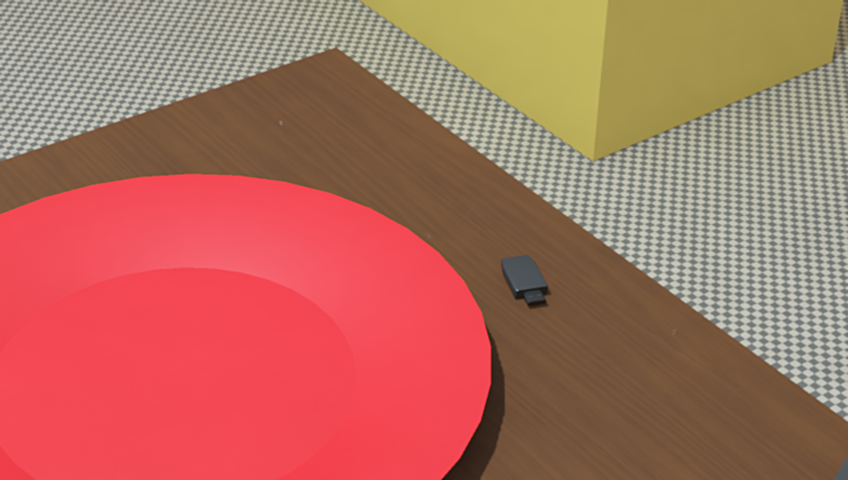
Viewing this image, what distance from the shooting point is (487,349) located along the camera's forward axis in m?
0.639

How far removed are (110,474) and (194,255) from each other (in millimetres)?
131

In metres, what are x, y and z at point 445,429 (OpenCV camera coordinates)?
(0.008, 0.069, 0.604)

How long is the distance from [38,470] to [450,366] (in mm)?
157

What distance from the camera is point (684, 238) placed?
2279 mm

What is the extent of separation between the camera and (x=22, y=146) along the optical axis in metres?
2.436

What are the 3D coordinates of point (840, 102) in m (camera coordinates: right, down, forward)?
(0.646, -0.213, 2.577)

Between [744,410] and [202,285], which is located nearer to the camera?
[744,410]

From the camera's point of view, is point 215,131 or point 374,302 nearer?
point 374,302

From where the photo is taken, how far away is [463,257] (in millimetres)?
713

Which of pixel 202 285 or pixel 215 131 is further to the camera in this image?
pixel 215 131

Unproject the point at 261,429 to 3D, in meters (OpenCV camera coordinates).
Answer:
(-0.060, 0.071, 0.618)

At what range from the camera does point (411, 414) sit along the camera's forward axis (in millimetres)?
615

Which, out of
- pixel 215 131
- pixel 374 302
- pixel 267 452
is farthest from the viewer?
pixel 215 131

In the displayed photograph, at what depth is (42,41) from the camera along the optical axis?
2687mm

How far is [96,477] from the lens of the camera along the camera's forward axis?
596mm

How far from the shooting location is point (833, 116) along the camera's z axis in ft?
8.343

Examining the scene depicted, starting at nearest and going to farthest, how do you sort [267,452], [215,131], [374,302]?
1. [267,452]
2. [374,302]
3. [215,131]

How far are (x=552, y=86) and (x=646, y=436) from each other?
184.5 centimetres

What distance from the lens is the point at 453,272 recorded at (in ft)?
2.223

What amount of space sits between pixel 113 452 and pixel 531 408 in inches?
6.22

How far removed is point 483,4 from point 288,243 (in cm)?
185.4

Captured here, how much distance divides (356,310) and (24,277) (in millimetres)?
138
